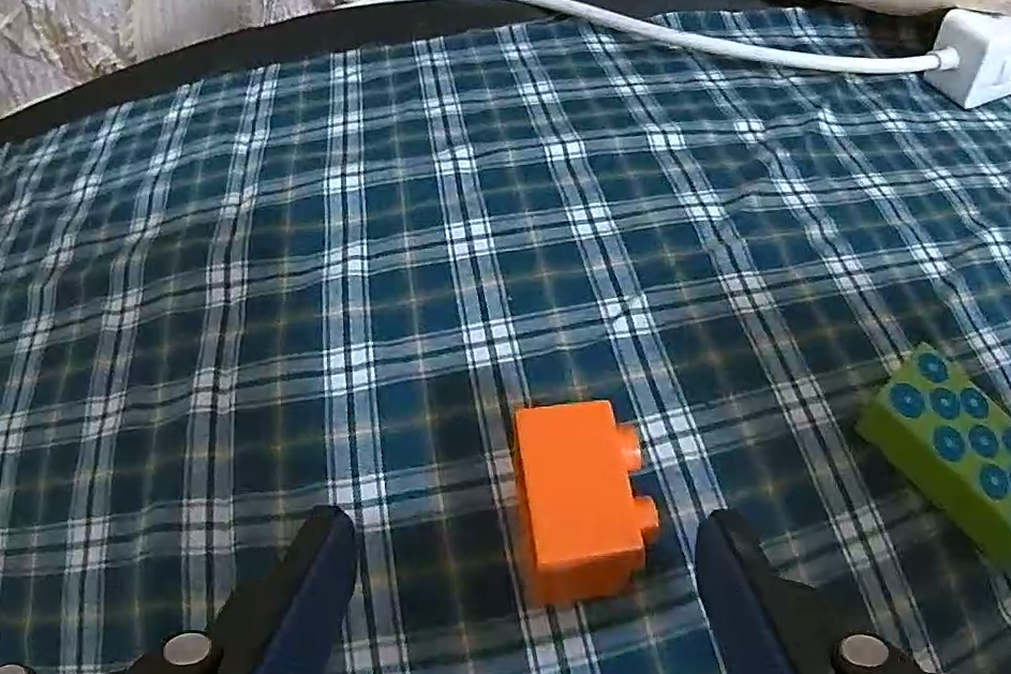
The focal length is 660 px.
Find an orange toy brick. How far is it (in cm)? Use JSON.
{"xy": [589, 525], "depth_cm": 11.2}
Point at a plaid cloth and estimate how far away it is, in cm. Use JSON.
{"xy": [41, 399], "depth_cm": 16.2}
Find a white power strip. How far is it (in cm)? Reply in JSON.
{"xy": [1006, 56], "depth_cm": 24.3}
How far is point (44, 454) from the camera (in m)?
0.15
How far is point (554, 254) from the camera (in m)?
0.20
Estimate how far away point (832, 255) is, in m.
0.20
